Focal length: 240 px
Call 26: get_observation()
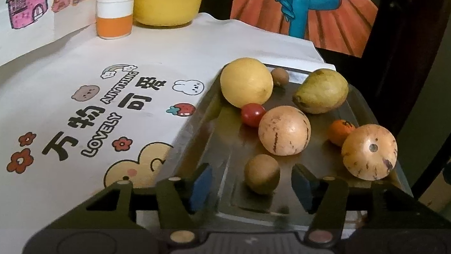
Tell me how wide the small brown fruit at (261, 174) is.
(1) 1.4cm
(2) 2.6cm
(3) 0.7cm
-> 2
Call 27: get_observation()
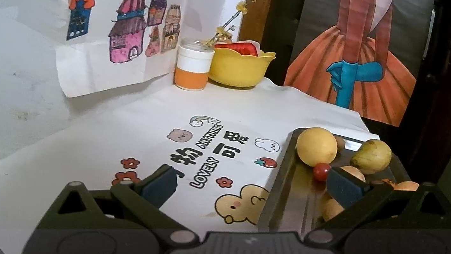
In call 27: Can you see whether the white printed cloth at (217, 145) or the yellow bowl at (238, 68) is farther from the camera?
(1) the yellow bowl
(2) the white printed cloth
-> 1
